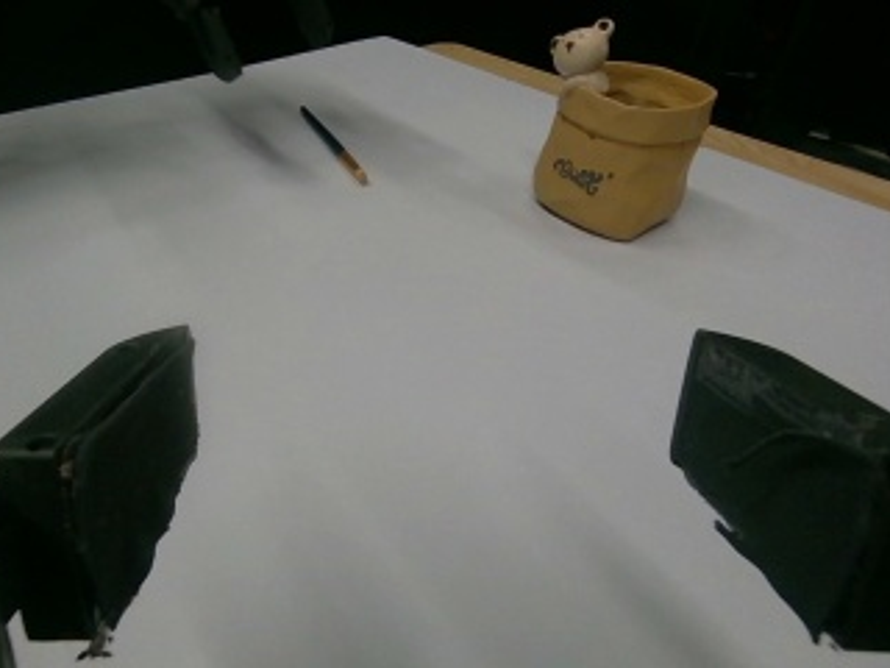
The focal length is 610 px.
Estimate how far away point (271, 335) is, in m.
0.290
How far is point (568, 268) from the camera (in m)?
0.325
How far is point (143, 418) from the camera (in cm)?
7.5
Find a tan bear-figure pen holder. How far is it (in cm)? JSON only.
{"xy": [627, 132], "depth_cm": 30.6}
